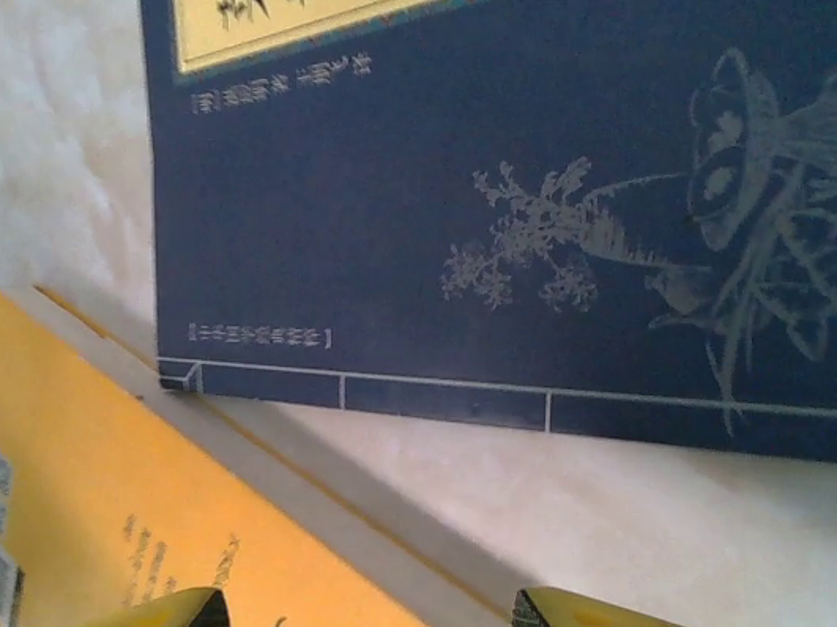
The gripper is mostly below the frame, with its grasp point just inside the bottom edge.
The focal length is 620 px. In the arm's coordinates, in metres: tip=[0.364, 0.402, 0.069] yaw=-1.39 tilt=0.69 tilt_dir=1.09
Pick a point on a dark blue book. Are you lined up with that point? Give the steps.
Dark blue book: pixel (525, 207)
Where the gripper would land if lowered vertically: (503, 532)
Offset right in the picture ≈ 0.009 m
Offset up in the picture ≈ 0.068 m
Picture right, in the arm's axes = (cos(yaw), sin(yaw)) = (cos(-1.39), sin(-1.39)) = (0.180, -0.984)
Picture up, in the arm's axes = (-sin(yaw), cos(yaw)) = (0.984, 0.180)
Move = offset right * picture right + offset up * picture up = 0.009 * (0.180, -0.984) + 0.068 * (0.984, 0.180) = (0.069, 0.003) m
New position = tip + move = (0.364, 0.402) + (0.069, 0.003) = (0.433, 0.405) m
Distance to move = sqrt(0.069^2 + 0.003^2) = 0.069 m
Lined up (within 0.02 m)? 0.069 >= 0.02, so no
